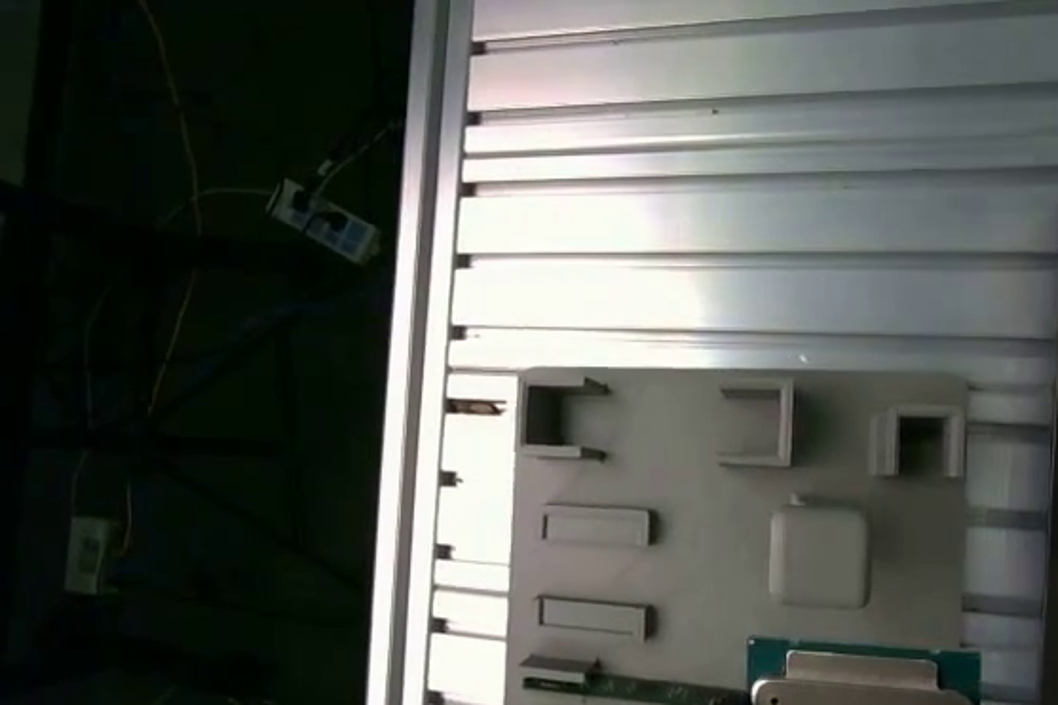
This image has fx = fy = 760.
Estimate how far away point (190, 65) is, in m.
1.384
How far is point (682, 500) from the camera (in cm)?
36.3
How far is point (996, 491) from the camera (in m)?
0.336
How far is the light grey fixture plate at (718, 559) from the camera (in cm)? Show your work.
Real span ≈ 21.1 cm
Edges: (511, 571), (961, 580)
Span in pixels = √((961 - 511)² + (580 - 571)²) = 450 px
Distance = focal length × real span / span in pixels = 760 × 21.1 / 450 = 35.6 cm
